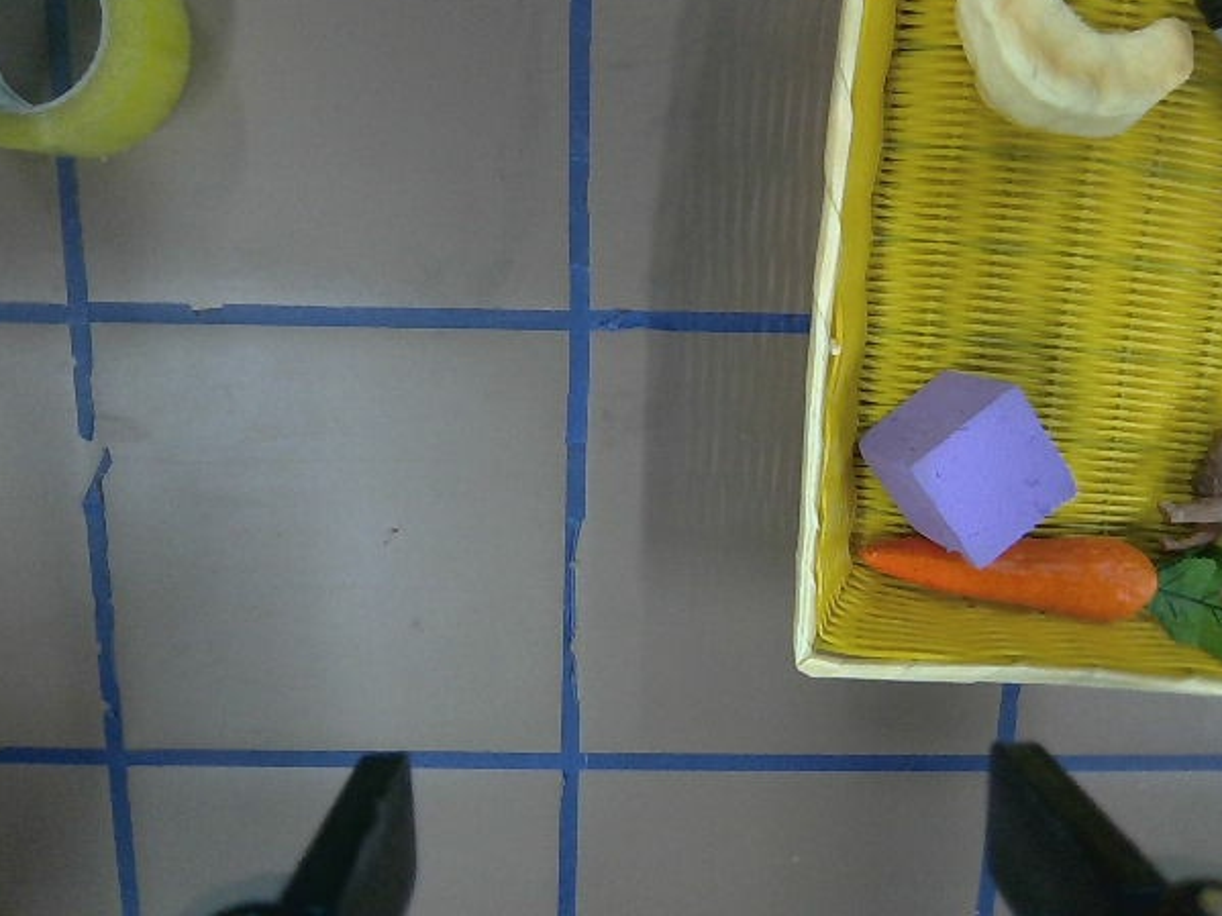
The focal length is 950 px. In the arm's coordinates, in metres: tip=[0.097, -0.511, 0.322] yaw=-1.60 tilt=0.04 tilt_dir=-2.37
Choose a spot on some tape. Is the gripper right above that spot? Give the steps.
Tape: at (127, 90)
Spot straight below the gripper: (634, 456)
Error right in the picture: about -0.222 m
Error up in the picture: about 0.178 m
Picture right, in the arm's axes = (cos(yaw), sin(yaw)) = (cos(-1.60), sin(-1.60)) = (-0.029, -1.000)
Picture up, in the arm's axes = (-sin(yaw), cos(yaw)) = (1.000, -0.029)
Move = error right * picture right + error up * picture up = -0.222 * (-0.029, -1.000) + 0.178 * (1.000, -0.029) = (0.184, 0.217) m
Target = tip + move = (0.097, -0.511) + (0.184, 0.217) = (0.281, -0.294) m
Distance to move = sqrt(0.184^2 + 0.217^2) = 0.285 m
Lined up (within 0.02 m)? 0.285 >= 0.02, so no
